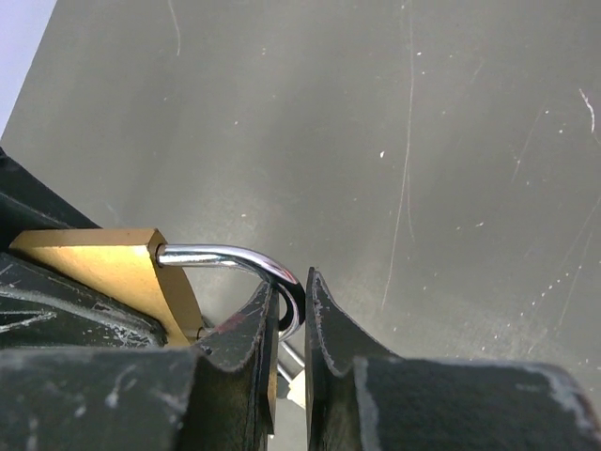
The camera is separated from the shackle at column 235, row 256 by 122 millimetres.
From the lens, the spot at pixel column 231, row 59 is about 430 millimetres away.
Measured in 3D, the distance from the spot at pixel column 586, row 362 to the shackle at column 235, row 256 is 335 millimetres.
The depth of the spot at pixel column 167, row 219 minus the depth of the spot at pixel column 465, row 264 comes out to 99 millimetres.
Looking through the camera, the spot at pixel column 586, row 362 is about 305 millimetres away.
The nearer to the camera, of the spot at pixel column 214, row 352 and the spot at pixel column 454, row 23, is the spot at pixel column 214, row 352.
Straight-line distance, the spot at pixel column 296, row 118 to the spot at pixel column 167, row 219: 191 millimetres.
